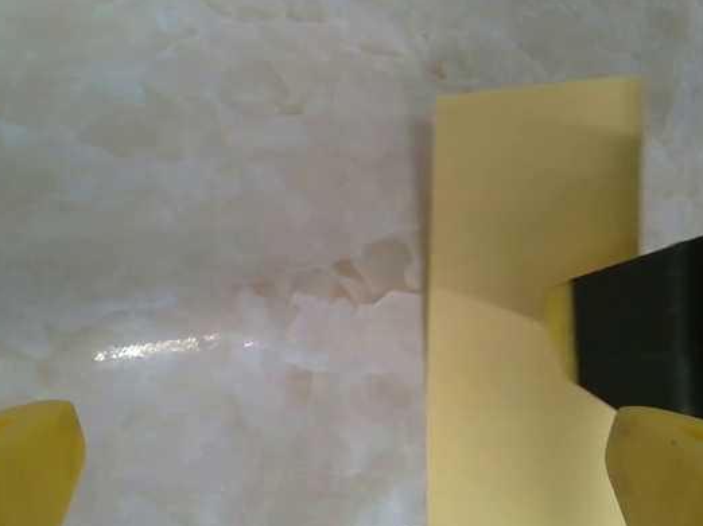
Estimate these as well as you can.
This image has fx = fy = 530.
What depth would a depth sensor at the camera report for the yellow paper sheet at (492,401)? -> 0.219 meters
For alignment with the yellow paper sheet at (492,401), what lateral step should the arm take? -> 0.061 meters right
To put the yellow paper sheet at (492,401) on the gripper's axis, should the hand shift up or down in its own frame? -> down
